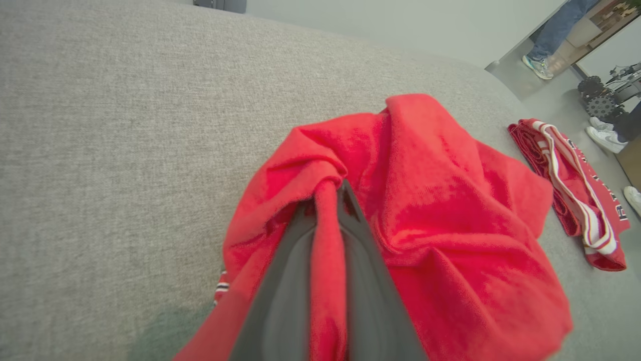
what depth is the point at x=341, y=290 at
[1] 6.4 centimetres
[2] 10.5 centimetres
1
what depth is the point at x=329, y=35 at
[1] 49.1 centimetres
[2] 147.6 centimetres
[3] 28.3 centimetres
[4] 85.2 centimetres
3
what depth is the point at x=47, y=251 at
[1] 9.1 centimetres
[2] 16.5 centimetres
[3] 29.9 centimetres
1
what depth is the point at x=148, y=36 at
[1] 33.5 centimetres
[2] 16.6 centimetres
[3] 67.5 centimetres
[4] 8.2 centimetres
2
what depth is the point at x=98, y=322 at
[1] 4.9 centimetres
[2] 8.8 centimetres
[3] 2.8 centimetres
2
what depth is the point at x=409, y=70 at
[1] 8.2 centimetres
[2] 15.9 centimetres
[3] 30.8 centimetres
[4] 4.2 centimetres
3
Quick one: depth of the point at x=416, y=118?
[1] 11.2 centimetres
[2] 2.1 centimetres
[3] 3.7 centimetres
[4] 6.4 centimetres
1
